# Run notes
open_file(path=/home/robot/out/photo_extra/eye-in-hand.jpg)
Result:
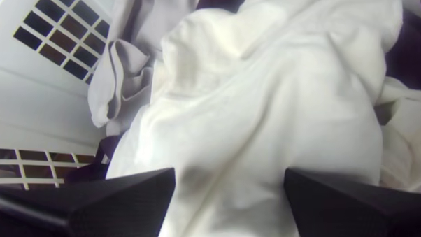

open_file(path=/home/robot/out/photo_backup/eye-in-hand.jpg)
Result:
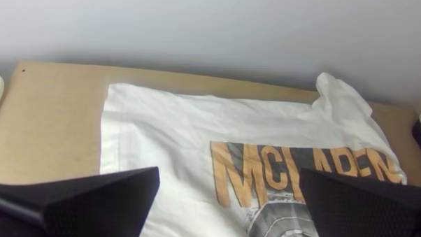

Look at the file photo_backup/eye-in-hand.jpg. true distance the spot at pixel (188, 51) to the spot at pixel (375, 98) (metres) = 0.715
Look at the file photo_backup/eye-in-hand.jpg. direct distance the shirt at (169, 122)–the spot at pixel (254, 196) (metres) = 0.169
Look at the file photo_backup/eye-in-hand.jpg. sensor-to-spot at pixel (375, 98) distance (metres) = 0.757
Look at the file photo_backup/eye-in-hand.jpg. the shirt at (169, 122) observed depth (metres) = 0.371
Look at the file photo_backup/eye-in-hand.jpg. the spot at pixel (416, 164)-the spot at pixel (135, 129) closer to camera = spot at pixel (135, 129)
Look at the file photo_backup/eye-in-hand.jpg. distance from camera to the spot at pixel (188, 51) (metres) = 0.537
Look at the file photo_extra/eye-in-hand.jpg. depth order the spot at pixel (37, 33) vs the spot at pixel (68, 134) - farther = spot at pixel (68, 134)
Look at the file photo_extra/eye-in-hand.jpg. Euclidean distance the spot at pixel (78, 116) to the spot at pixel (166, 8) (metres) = 0.182
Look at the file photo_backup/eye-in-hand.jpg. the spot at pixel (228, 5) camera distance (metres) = 0.458
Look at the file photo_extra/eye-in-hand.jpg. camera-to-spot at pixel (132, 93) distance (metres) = 0.244
